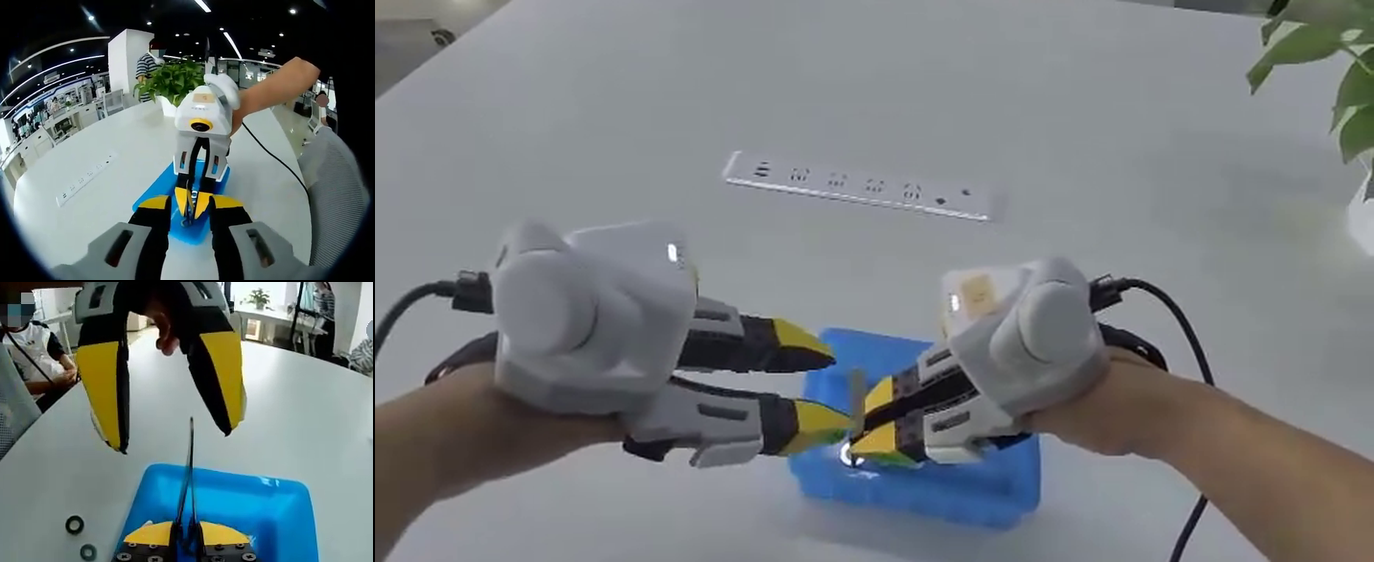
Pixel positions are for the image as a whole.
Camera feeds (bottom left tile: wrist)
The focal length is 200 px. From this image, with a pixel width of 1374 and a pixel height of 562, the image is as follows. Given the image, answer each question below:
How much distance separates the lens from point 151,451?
8.91 inches

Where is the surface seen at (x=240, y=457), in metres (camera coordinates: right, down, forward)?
(0.062, 0.041, 0.222)

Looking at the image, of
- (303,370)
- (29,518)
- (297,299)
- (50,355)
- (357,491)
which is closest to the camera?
(29,518)

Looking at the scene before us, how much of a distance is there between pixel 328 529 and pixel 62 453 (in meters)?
0.310

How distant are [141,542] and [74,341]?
151.39 inches

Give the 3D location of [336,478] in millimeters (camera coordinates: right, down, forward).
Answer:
(185, 67, 194)

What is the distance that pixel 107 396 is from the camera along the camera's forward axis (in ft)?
0.251

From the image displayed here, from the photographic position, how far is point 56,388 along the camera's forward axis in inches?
28.36

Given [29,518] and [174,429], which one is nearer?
[29,518]

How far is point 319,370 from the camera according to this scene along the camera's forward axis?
0.493 meters

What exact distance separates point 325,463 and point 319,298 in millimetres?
1824

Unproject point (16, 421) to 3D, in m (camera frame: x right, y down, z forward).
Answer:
(-0.274, -0.005, 0.243)

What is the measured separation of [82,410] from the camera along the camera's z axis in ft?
0.946

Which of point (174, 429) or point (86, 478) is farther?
point (174, 429)

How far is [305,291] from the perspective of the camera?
124.3 cm

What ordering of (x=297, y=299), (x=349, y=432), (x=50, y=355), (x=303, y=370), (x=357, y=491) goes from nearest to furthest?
(x=357, y=491) < (x=349, y=432) < (x=303, y=370) < (x=50, y=355) < (x=297, y=299)

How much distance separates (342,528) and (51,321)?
120.17 inches

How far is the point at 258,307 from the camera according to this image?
8.241ft

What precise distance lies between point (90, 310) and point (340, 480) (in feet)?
0.958

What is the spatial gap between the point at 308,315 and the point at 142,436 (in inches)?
78.59

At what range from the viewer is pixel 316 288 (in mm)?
1176

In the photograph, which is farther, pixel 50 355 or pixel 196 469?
pixel 50 355

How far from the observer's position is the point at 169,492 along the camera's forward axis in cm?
14.8
